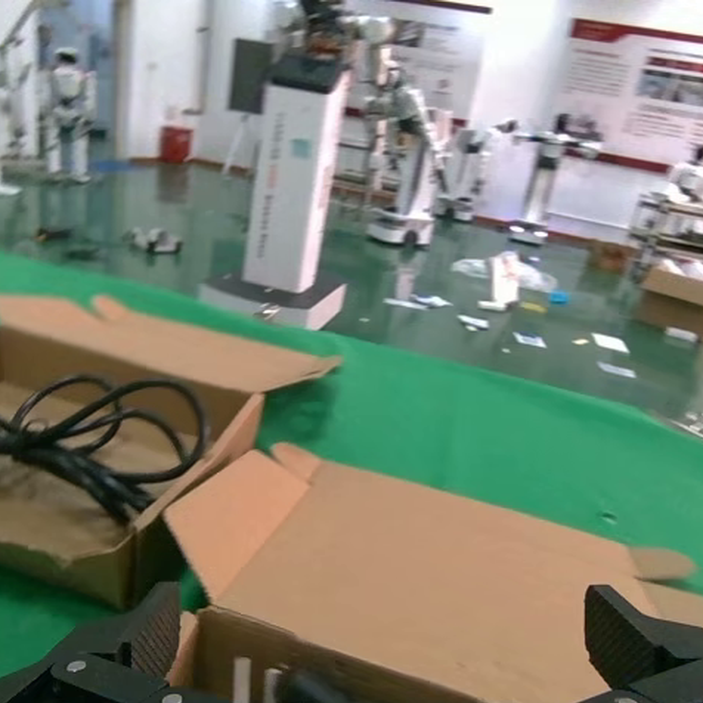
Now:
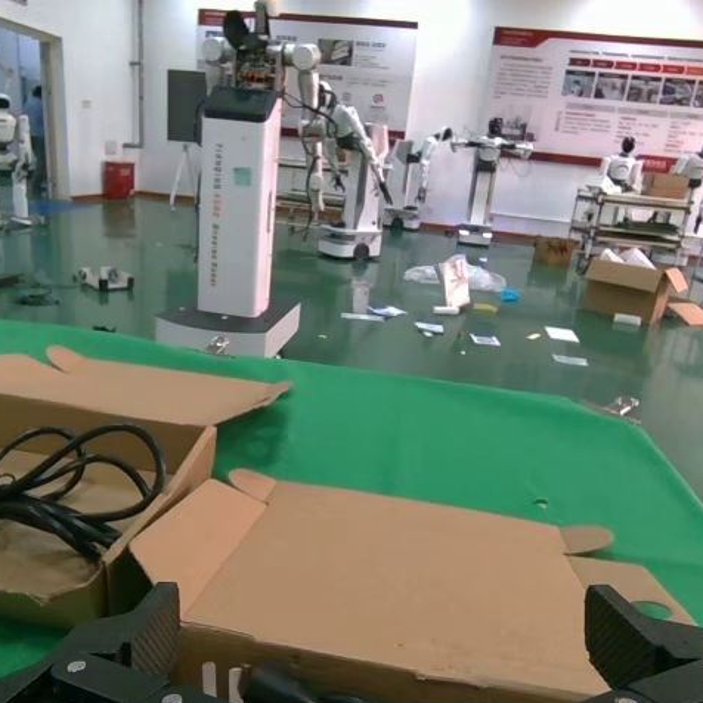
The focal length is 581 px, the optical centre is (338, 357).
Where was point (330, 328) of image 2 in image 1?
[371, 312]
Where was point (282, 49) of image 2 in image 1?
[354, 21]
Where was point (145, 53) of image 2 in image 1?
[214, 20]
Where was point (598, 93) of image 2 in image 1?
[676, 97]
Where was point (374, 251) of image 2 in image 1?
[423, 240]
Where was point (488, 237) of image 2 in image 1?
[541, 236]
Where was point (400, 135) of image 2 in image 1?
[463, 123]
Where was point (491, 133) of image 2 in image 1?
[556, 129]
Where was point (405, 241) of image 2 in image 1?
[455, 232]
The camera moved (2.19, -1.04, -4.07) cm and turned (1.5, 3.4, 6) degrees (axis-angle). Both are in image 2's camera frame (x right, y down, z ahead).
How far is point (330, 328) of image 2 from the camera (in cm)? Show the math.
Match in image 1: (371, 312)
Lens distortion: small
Corrected for the turn = (371, 312) rotated by (-1.5, -3.4, -6) degrees = (332, 326)
Parallax in x = 332 - 330 = 2 px, too small to triangulate
Estimated depth ≈ 354.9 cm
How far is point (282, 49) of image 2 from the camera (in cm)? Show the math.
Match in image 1: (354, 21)
Lens distortion: small
Corrected for the turn = (354, 21) rotated by (-1.5, -3.4, -6) degrees = (286, 42)
Parallax in y = 42 - 49 = -7 px, too small to triangulate
Estimated depth ≈ 252.2 cm
